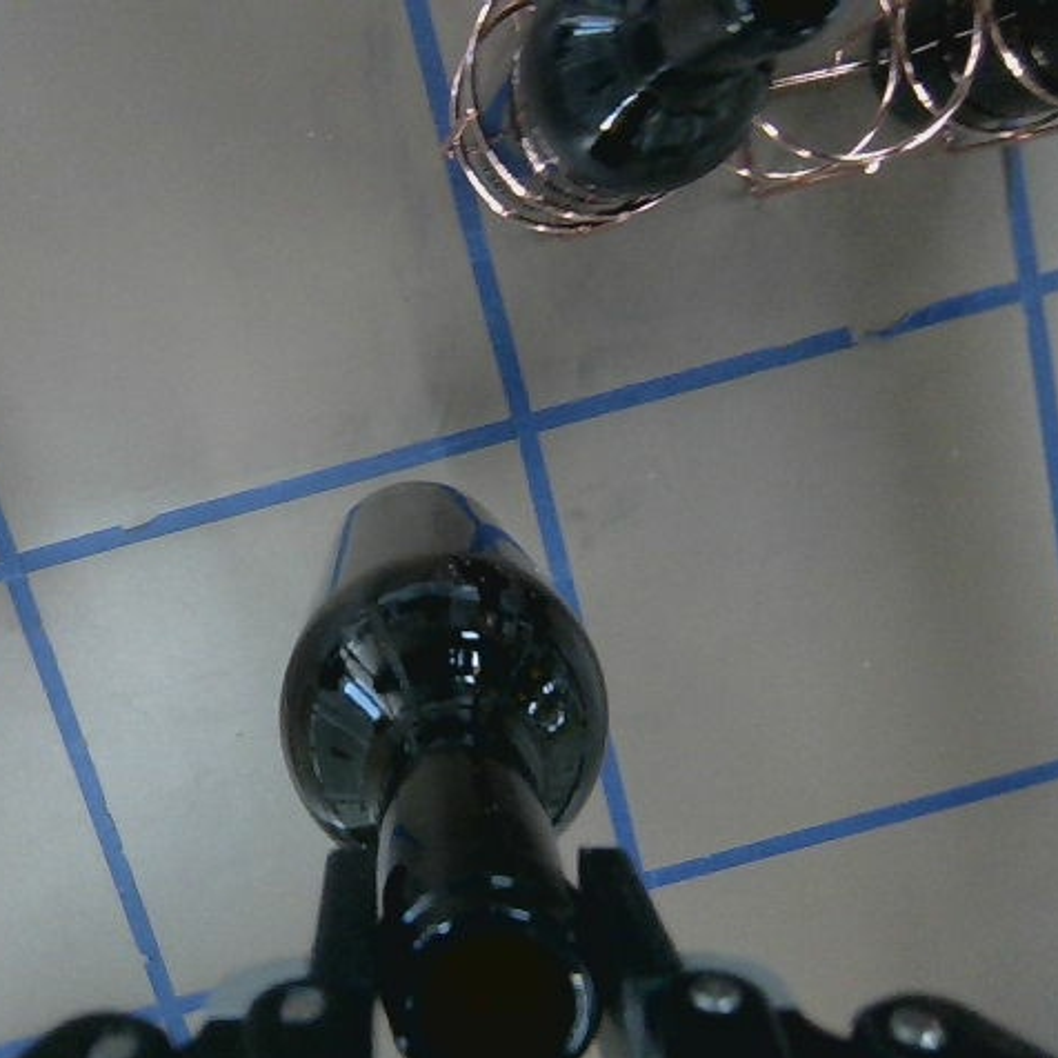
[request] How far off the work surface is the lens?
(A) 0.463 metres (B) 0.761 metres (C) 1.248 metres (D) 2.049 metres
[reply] A
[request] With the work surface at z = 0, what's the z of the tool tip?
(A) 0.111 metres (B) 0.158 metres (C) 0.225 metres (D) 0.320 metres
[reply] D
